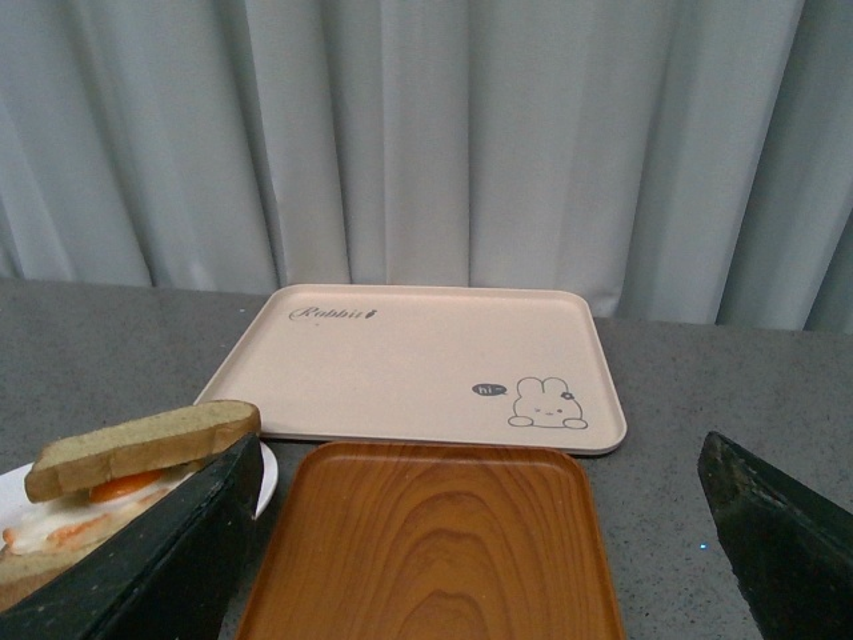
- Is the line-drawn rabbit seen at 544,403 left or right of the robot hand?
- Right for the line-drawn rabbit seen at 544,403.
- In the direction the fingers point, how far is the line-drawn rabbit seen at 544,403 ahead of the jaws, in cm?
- Still 30.9 centimetres.
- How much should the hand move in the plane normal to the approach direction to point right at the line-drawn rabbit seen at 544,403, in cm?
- Move the gripper 9.8 centimetres to the right and 23.5 centimetres down.
